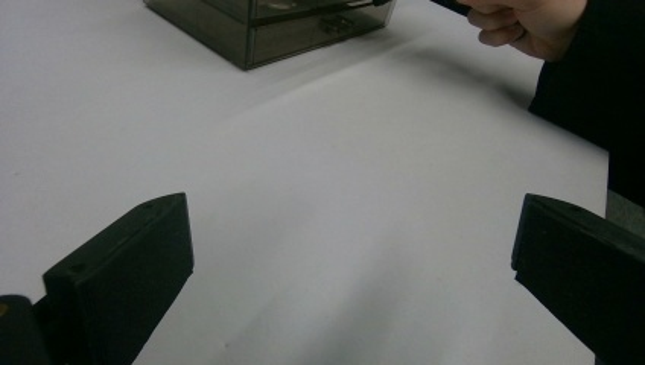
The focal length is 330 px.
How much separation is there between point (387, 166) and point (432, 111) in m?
0.100

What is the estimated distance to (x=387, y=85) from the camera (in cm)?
29.8

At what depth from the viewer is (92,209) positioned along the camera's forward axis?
147 mm

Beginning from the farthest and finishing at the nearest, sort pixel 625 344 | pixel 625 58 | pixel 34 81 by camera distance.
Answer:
pixel 625 58
pixel 34 81
pixel 625 344

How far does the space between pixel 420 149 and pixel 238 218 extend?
14.3cm

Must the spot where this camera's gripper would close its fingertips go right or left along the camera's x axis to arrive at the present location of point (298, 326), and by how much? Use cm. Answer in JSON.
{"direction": "left", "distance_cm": 2.0}

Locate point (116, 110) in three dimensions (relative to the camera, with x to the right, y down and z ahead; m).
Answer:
(-0.122, -0.043, 0.195)

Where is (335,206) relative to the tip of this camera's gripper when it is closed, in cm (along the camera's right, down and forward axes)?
(-0.3, 0.7, 7.0)

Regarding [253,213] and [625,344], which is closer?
[625,344]

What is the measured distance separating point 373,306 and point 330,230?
43 millimetres

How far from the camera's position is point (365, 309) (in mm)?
144

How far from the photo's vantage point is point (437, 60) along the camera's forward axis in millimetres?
372

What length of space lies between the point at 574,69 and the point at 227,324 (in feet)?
1.152

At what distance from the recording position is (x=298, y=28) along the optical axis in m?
0.276

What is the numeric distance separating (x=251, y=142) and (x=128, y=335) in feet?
0.492

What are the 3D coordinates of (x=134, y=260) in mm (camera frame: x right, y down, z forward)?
(-37, 16, 65)

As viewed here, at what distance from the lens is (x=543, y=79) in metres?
0.320

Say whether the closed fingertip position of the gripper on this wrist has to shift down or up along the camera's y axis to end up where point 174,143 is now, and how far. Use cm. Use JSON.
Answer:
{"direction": "up", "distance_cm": 2.8}

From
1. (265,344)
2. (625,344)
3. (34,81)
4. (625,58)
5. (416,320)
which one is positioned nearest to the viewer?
(625,344)

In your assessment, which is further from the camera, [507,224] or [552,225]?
[507,224]

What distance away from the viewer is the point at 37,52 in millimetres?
216

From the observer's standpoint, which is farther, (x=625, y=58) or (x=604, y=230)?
(x=625, y=58)

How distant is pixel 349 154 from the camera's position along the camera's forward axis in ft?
0.711

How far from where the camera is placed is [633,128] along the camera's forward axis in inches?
11.60

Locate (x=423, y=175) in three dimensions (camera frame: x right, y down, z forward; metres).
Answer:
(0.068, -0.004, 0.220)

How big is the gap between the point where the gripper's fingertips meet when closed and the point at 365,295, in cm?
5.8

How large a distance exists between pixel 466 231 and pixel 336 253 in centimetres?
8.3
